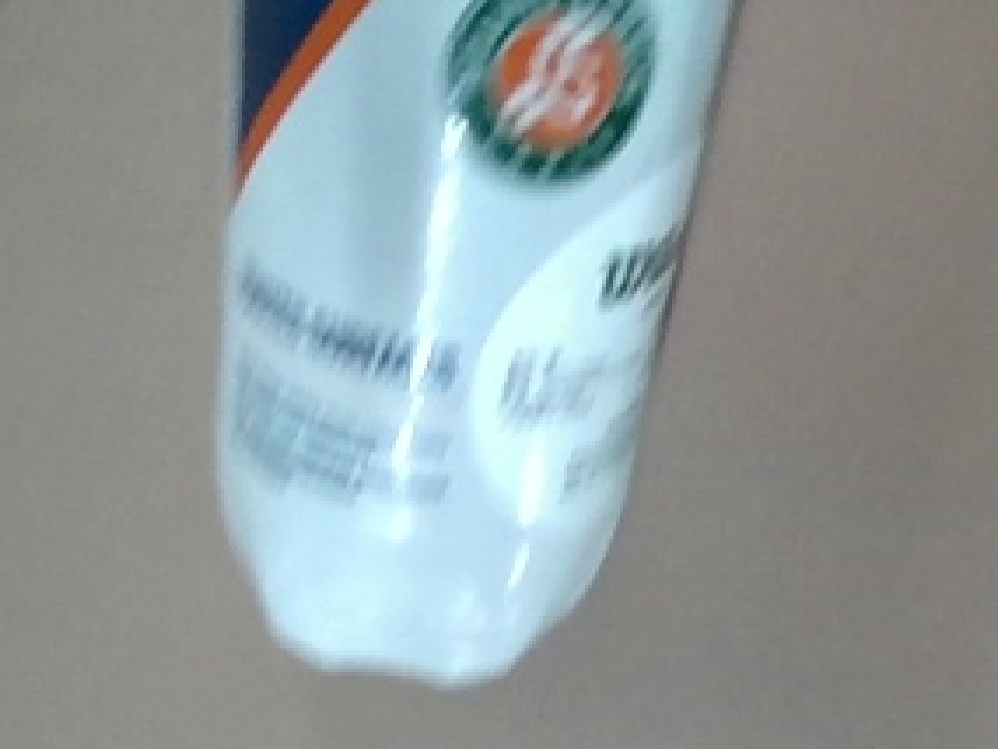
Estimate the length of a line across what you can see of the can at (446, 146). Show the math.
Actual span ~ 6.5 cm
Endpoints: (244, 137), (699, 158)
Span in pixels = sqrt((699 - 244)**2 + (158 - 137)**2) = 455 px
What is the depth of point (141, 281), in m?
0.272
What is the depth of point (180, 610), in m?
0.324
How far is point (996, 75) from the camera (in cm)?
24.9
